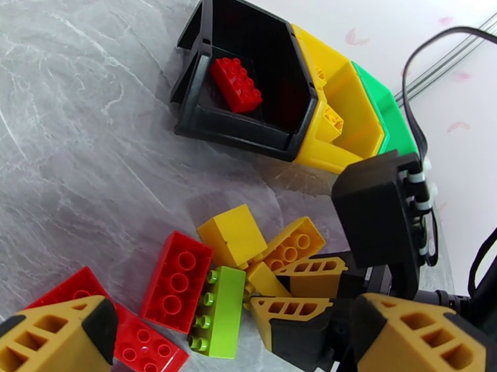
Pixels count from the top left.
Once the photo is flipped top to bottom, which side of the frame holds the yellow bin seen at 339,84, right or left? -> right
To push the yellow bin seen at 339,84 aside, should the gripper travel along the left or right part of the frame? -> right
